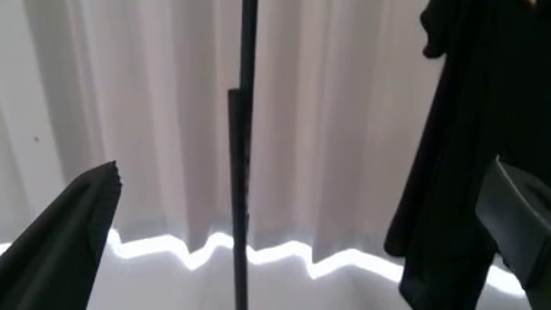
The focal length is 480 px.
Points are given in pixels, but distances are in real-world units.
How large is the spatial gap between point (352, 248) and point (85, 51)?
912 mm

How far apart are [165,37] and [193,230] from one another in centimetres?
55.4

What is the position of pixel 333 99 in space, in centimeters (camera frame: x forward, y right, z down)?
(119.1, 14.4, -13.6)

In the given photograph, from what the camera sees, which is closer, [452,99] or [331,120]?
[452,99]

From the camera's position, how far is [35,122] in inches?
48.00

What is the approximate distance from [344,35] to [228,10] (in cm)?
27.4

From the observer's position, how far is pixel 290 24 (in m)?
1.105

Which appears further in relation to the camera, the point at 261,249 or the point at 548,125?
the point at 261,249

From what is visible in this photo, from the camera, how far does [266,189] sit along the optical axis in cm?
136.2

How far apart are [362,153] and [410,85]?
21.7cm

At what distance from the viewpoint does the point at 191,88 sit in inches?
46.30

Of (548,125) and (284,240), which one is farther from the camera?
(284,240)

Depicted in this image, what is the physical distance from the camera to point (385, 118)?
1226mm

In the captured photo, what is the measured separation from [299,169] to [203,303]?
1.465ft

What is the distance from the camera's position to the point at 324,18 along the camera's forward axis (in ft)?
3.599

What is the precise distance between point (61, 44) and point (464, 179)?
37.39 inches

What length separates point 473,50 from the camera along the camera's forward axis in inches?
24.23

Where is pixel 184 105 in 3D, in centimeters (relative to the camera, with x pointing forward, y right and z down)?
(118.8, -22.7, -12.2)

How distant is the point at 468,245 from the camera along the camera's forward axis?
26.90 inches

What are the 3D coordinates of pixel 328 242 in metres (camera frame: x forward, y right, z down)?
(1.388, 0.158, 0.260)

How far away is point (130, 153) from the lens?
1.303 metres
